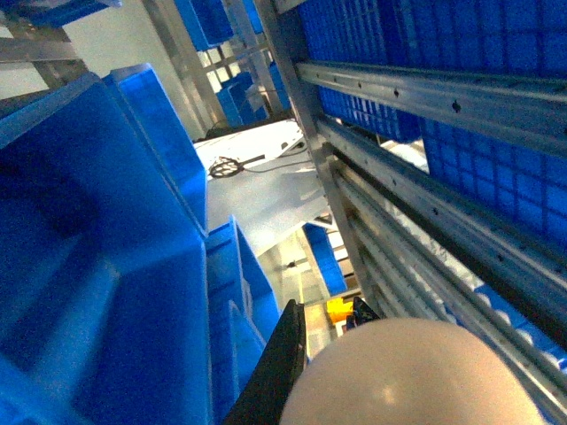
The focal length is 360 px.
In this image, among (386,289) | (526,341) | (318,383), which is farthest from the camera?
(386,289)

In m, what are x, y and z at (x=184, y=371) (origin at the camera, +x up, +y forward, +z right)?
(-0.177, 0.415, -0.123)

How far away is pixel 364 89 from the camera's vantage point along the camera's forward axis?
531mm

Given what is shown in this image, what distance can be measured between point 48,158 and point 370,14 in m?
0.49

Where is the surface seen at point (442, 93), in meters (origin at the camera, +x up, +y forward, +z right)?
(0.123, 0.343, 0.147)

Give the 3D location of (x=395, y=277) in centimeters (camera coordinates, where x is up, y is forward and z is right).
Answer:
(-12.9, 80.4, 23.7)

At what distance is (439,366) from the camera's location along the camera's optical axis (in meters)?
0.07

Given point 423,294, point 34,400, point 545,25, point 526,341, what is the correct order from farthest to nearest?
1. point 423,294
2. point 526,341
3. point 545,25
4. point 34,400

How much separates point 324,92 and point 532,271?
0.67 metres

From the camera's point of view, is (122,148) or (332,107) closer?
(122,148)

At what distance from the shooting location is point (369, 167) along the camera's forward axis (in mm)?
662

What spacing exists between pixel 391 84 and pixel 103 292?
1.696ft

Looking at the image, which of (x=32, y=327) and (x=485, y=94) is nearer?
(x=485, y=94)

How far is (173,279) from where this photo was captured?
56.7 centimetres

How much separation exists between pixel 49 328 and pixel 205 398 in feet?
0.72

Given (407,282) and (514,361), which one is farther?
(407,282)

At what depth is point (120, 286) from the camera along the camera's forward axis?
23.45 inches

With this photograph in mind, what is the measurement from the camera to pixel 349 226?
106.7cm

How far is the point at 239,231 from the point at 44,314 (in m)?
0.64

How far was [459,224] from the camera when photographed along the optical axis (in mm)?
414

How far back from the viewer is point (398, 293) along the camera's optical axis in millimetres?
891

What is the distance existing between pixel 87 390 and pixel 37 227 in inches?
8.84

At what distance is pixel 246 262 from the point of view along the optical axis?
1033 mm
